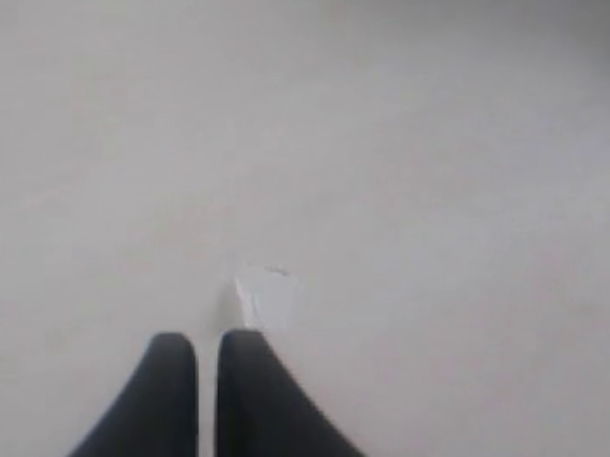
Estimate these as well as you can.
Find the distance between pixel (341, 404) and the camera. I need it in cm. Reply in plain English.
The estimated depth of pixel (341, 404) from the camera is 25.3 cm.
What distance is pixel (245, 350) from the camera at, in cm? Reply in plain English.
The z-distance from the camera to pixel (245, 350) is 10.8 cm.
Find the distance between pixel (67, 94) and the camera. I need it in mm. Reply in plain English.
From where the picture was taken, pixel (67, 94) is about 244 mm away.
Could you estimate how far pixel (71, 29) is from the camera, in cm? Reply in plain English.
Relative to the camera, pixel (71, 29) sits at a depth of 24.9 cm.
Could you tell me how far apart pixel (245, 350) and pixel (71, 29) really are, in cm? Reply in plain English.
A string stretched from pixel (245, 350) to pixel (71, 29) would measure 17.2 cm.
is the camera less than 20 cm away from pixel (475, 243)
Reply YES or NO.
NO
